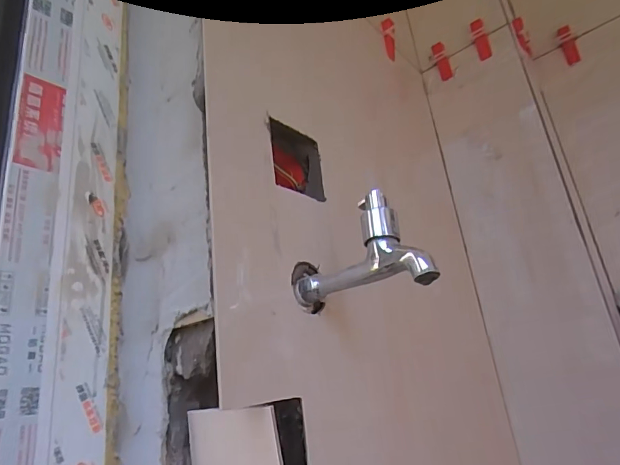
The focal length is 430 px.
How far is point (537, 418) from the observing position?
591 mm

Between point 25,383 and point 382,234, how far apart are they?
0.305 m

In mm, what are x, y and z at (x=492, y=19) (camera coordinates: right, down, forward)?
(303, -354, 713)

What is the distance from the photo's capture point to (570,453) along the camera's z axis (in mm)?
559

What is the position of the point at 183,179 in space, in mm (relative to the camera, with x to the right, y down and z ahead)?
(-114, -48, 388)

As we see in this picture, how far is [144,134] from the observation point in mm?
455

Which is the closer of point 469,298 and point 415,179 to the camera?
point 469,298

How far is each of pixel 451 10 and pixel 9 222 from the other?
0.739 m

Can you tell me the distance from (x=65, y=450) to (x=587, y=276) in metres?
0.618

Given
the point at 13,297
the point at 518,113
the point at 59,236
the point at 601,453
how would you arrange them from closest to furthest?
1. the point at 13,297
2. the point at 59,236
3. the point at 601,453
4. the point at 518,113

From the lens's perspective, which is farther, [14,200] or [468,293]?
[468,293]

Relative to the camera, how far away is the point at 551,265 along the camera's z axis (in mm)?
599

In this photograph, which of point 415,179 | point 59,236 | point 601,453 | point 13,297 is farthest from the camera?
point 415,179

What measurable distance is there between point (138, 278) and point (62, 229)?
82 mm

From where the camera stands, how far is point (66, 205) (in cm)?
40.6

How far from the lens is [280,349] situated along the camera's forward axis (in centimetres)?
32.6

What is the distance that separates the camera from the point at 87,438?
0.361m

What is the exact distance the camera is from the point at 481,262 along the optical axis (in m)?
0.674

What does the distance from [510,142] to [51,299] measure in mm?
633

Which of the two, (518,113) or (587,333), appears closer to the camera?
(587,333)

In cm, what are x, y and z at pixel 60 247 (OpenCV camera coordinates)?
(-22.7, 1.4, 39.1)

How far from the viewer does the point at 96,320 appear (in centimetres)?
39.5

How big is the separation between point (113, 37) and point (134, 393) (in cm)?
39.9
